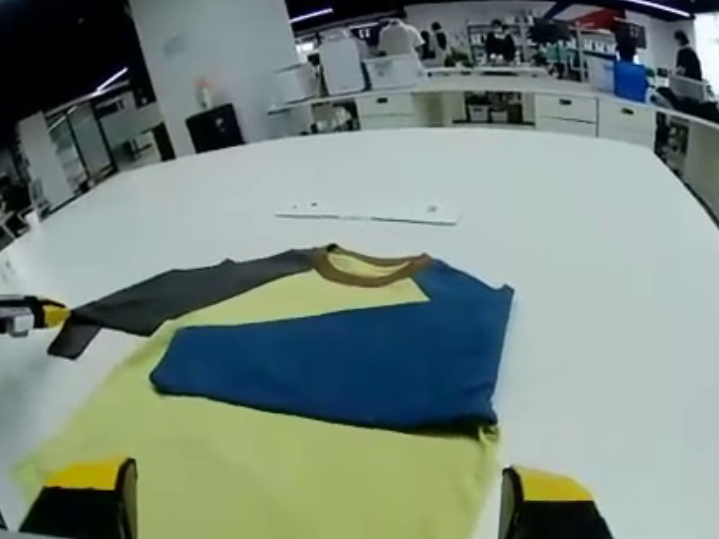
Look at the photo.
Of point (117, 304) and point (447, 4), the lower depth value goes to point (117, 304).
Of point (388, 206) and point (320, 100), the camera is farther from point (320, 100).
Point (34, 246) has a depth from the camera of 35 inches.
